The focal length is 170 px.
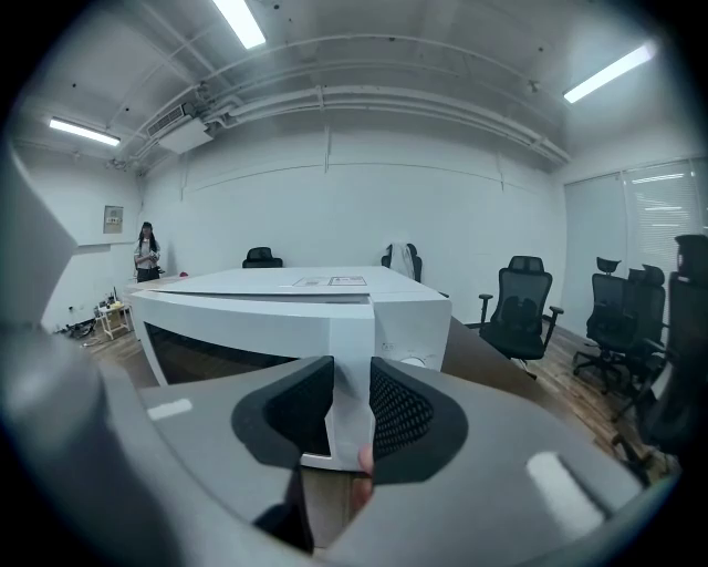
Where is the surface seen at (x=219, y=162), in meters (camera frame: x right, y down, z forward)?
(-2.130, -1.850, 1.894)

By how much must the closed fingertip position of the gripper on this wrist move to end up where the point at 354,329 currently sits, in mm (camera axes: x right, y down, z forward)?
(7, -17, 12)

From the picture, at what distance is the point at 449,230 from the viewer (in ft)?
6.21

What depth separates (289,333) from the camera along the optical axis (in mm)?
128

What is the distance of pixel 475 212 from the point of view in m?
1.83

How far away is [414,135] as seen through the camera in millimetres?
1742

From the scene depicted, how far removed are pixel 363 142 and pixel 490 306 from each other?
9.252 ft

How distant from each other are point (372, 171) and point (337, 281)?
82.90 inches

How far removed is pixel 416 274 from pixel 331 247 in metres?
1.06

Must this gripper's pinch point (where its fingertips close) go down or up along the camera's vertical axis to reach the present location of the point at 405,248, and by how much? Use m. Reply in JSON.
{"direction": "up", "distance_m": 0.398}

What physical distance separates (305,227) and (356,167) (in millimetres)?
979

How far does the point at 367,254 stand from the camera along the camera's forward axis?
6.511 ft

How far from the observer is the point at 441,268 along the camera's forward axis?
196.1cm

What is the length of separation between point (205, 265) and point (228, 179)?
53.57 inches

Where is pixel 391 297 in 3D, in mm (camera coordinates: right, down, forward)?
(38, 19, 172)

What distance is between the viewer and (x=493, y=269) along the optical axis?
6.297 ft

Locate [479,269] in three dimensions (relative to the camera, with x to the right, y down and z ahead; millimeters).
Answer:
(1673, -126, 1932)

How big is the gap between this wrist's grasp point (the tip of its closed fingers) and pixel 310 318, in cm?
4.0

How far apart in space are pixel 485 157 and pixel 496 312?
85.07 inches

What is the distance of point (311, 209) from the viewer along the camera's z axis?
1.95 meters

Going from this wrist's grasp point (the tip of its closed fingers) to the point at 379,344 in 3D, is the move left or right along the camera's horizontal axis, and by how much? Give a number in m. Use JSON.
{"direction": "right", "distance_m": 0.034}

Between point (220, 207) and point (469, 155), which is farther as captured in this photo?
point (220, 207)

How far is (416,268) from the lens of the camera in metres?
1.87
